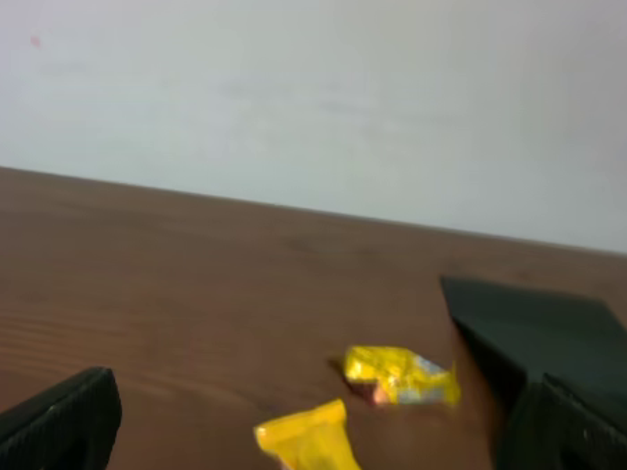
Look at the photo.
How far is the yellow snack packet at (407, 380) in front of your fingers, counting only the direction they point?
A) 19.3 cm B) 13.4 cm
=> A
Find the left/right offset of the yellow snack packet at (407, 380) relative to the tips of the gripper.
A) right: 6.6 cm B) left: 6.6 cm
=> A
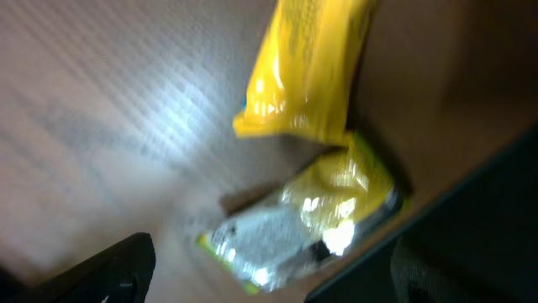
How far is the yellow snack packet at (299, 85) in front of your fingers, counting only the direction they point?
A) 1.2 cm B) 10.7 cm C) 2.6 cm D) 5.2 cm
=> D
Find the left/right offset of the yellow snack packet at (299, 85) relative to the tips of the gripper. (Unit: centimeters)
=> Right: 1.4 cm
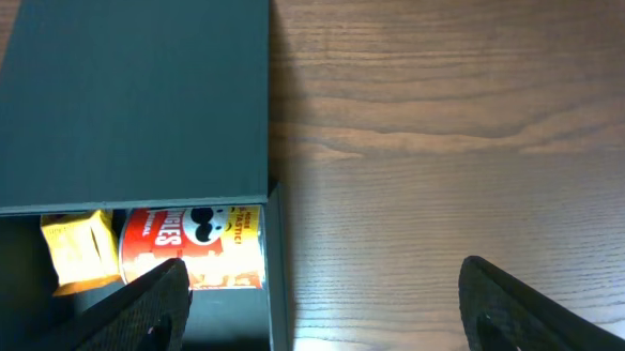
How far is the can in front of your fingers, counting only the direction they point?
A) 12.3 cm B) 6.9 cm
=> A
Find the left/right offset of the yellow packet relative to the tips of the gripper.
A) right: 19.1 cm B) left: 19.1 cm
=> B
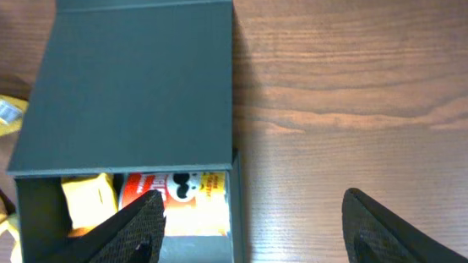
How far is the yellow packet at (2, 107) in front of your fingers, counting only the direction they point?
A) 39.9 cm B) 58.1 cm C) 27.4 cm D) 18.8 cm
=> D
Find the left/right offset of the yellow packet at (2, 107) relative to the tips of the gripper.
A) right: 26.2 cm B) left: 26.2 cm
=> B
